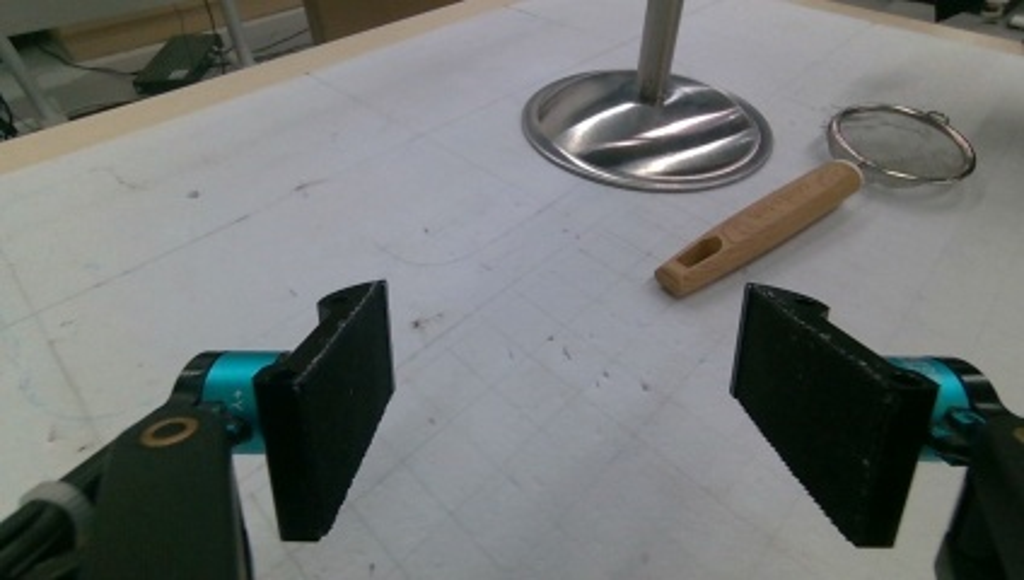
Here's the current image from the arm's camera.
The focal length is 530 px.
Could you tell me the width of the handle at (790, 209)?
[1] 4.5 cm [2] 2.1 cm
2
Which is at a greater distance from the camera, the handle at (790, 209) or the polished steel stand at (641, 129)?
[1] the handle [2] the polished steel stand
2
